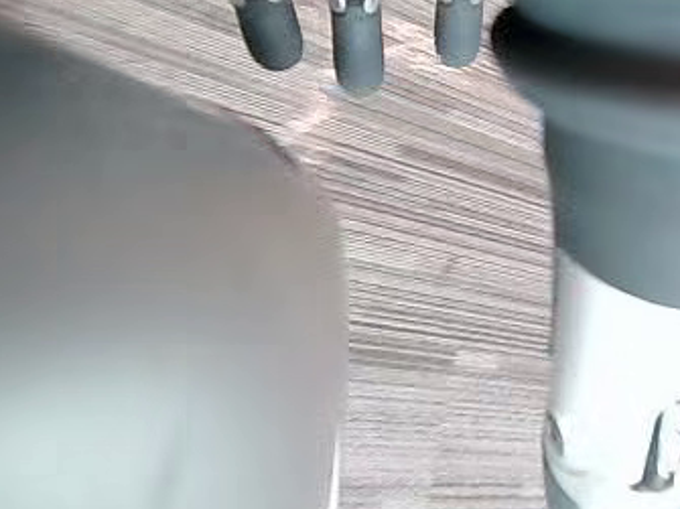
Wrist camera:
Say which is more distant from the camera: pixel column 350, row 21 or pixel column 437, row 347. pixel column 437, row 347
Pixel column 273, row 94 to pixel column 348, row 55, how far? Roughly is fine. approx. 16 inches
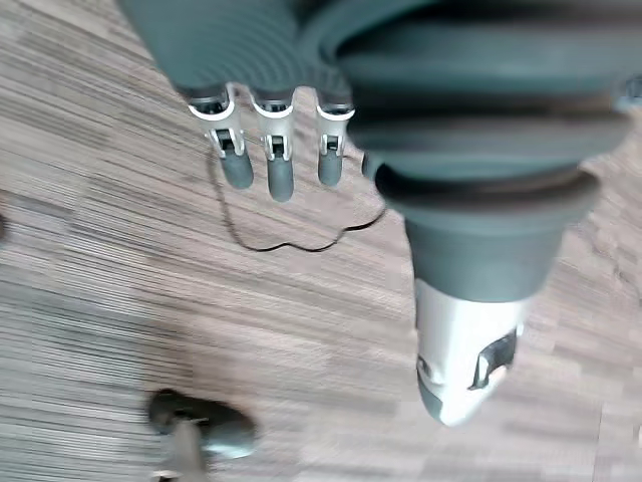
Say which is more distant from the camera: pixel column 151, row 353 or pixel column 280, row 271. pixel column 280, row 271
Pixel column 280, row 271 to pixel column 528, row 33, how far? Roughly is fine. approx. 21 inches
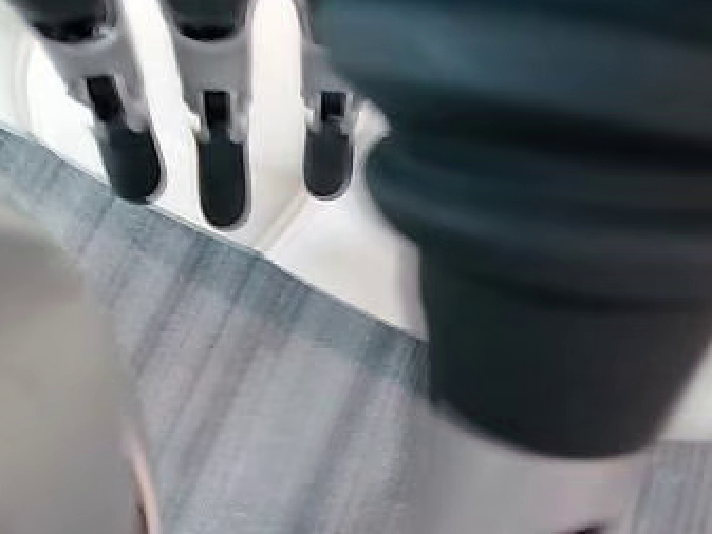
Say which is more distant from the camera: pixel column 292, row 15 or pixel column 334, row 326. pixel column 334, row 326
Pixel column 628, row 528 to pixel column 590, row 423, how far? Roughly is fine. approx. 29 inches
